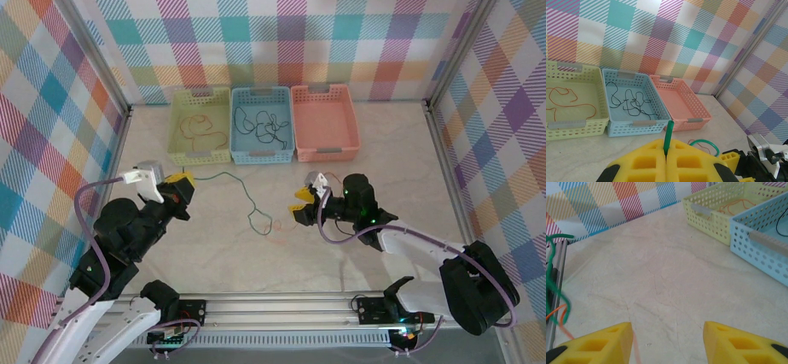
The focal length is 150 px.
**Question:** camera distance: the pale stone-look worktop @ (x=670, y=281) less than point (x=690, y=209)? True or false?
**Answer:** true

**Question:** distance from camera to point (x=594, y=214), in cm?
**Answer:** 61.2 cm

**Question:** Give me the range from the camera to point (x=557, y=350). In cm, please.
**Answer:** 6.2 cm

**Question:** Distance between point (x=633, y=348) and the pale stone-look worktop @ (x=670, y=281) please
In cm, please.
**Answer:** 15.4 cm

